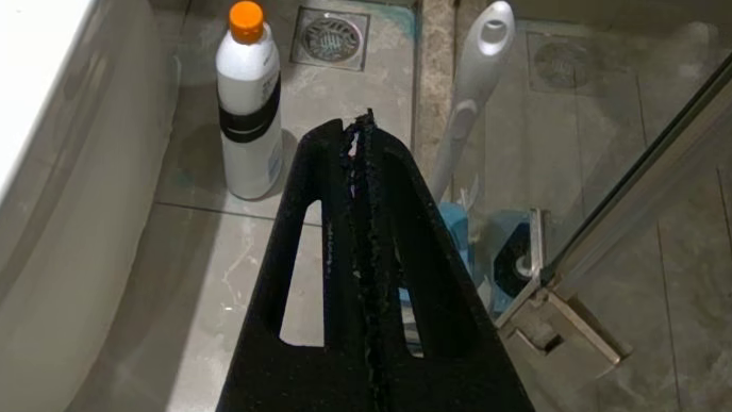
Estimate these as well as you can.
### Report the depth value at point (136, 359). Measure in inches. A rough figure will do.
~28 inches.

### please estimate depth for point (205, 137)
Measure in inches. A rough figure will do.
~34 inches.

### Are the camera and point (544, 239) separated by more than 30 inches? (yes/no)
No.

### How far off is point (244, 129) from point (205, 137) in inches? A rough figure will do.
~7 inches.

